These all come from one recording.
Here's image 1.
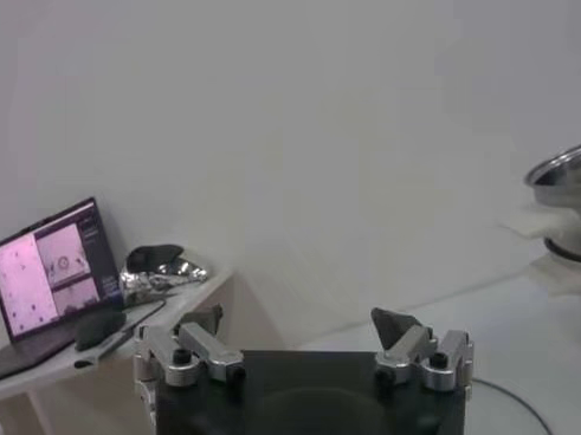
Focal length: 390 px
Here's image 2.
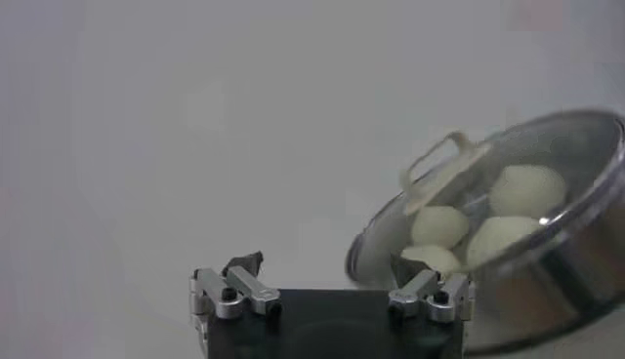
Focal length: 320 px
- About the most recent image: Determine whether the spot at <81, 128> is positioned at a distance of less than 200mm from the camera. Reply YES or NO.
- NO.
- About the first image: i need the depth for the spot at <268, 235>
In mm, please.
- Estimated at 802mm.
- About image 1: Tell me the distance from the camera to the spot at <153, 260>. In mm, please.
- Estimated at 784mm.
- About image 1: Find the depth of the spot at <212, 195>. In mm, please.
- The depth is 816mm.
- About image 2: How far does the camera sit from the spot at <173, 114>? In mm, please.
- Approximately 554mm.
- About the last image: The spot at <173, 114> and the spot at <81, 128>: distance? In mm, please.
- Just about 157mm.
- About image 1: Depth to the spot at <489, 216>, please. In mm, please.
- Looks like 702mm.
